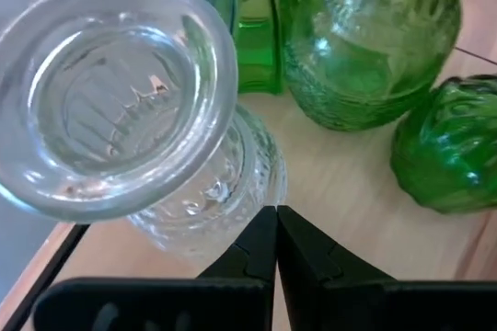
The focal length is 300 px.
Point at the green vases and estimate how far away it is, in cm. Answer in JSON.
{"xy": [370, 55], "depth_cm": 12.0}
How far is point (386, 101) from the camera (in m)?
0.135
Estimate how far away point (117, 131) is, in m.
0.134
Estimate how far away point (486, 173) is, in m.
0.126
